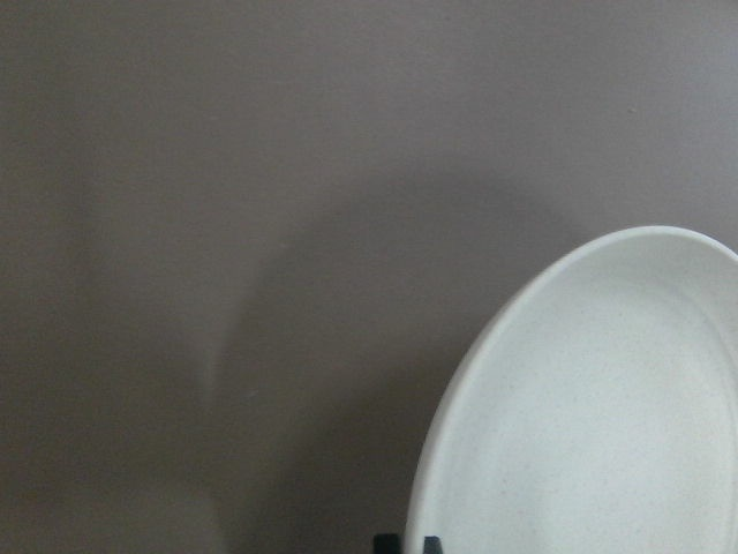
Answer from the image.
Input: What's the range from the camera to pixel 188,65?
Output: About 170 millimetres
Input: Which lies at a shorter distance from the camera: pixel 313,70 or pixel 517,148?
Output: Pixel 313,70
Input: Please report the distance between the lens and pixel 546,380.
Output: About 195 millimetres
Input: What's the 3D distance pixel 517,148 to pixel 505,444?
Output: About 116 millimetres
